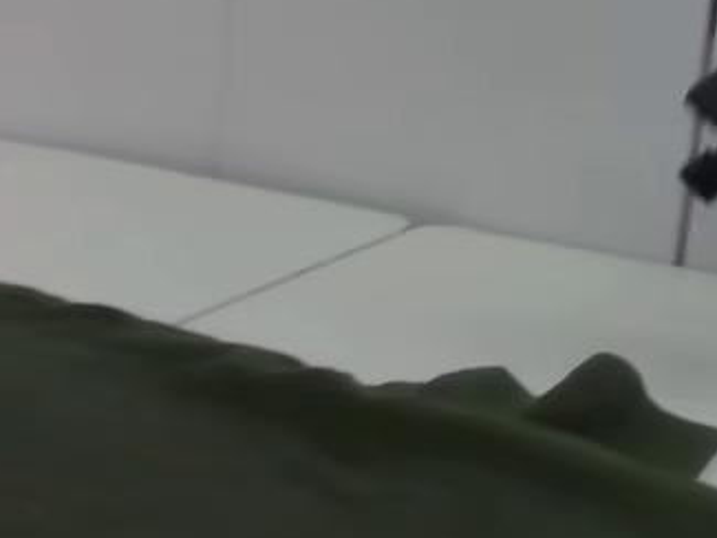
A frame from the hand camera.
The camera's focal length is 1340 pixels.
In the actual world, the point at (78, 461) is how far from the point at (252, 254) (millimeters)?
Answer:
Roughly 335 mm
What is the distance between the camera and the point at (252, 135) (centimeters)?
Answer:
Roughly 105.0 cm
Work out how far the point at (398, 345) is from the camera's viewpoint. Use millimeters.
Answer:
Roughly 720 mm
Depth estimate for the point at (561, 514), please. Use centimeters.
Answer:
Roughly 52.4 cm
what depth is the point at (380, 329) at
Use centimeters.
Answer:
Roughly 74.2 cm
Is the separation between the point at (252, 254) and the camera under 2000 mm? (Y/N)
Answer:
Y
